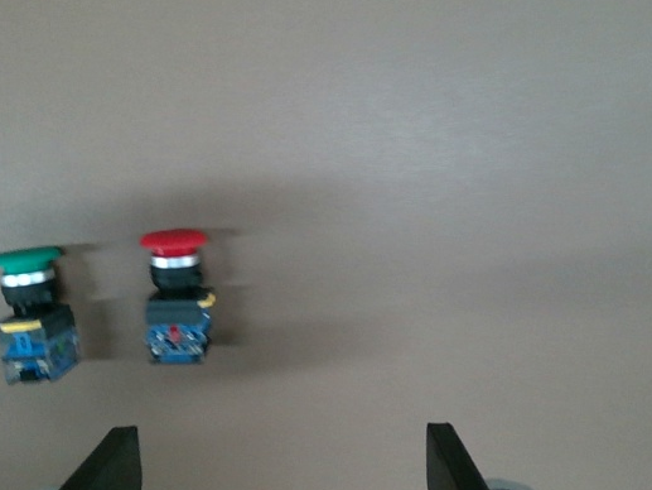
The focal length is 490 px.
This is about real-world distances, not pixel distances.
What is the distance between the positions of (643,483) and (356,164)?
0.986 ft

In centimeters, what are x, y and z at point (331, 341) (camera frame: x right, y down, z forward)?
(0.3, 6.4, 32.2)

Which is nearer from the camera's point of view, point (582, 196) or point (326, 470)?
point (582, 196)

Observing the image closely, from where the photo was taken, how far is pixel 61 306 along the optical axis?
0.308 m

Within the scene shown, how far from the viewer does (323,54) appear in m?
0.297

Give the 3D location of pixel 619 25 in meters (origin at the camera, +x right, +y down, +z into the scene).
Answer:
(0.177, -0.132, 0.299)

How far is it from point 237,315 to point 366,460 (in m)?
0.135

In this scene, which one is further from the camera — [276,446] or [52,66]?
[276,446]

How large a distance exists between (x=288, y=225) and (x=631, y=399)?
0.262 metres

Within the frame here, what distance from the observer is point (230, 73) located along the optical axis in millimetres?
297

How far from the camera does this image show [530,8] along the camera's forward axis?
296mm

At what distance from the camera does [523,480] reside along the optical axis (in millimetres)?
339

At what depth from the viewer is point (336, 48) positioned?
0.974ft

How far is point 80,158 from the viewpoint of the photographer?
0.992ft

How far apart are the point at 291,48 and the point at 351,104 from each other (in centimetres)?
4.9

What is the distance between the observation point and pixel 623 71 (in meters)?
0.302

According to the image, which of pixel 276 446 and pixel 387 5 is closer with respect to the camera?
pixel 387 5

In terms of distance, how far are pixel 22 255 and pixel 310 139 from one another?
0.613ft

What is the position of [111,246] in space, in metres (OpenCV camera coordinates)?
(-0.138, 0.001, 0.311)

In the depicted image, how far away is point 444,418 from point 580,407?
0.094m

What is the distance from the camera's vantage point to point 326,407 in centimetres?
32.8
